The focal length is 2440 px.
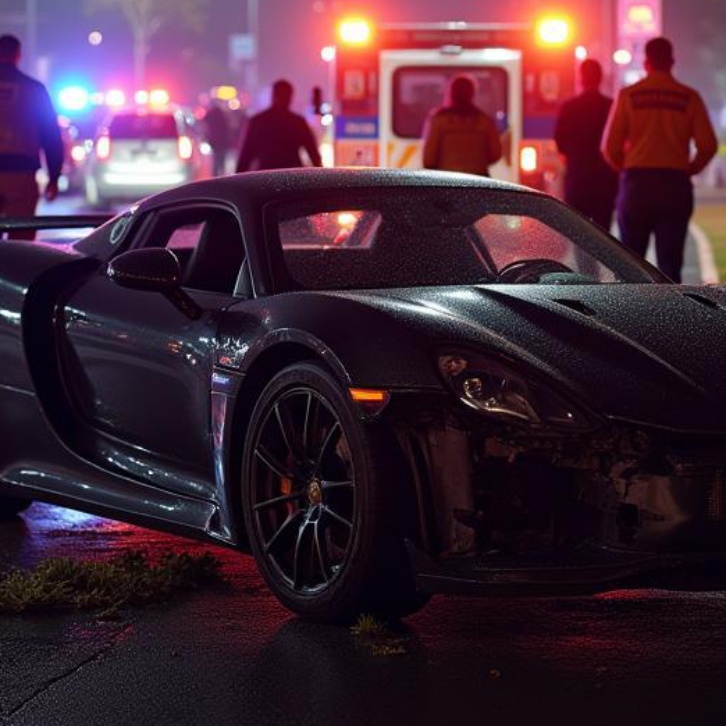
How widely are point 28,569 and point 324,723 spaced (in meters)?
2.47

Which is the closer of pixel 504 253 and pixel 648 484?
pixel 648 484

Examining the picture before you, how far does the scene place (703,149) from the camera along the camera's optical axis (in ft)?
48.7

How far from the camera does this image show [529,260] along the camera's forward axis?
7.75 meters

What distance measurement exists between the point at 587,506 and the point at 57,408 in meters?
2.52

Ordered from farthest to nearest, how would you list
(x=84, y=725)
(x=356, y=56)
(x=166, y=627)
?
(x=356, y=56)
(x=166, y=627)
(x=84, y=725)

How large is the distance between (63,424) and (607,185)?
34.4 feet

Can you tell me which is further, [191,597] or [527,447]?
[191,597]

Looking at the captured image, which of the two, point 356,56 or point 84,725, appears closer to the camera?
point 84,725

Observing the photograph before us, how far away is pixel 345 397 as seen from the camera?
6.50m

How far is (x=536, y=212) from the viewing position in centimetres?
805

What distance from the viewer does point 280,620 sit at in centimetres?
703

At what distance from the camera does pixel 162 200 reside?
820cm

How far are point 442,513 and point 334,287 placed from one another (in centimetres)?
128

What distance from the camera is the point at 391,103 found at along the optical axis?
2468cm

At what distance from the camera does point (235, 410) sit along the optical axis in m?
7.06

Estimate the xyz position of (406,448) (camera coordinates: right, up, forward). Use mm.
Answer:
(115, -223, 6387)

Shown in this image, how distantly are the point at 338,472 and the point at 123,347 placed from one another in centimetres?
146

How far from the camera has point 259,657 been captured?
6.54 metres

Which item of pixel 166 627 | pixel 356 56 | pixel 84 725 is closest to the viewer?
pixel 84 725

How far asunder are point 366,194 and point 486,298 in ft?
3.54

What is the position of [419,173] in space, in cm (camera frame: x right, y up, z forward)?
(19, 65, 828)

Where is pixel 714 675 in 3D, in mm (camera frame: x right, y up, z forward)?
(892, -793, 6213)
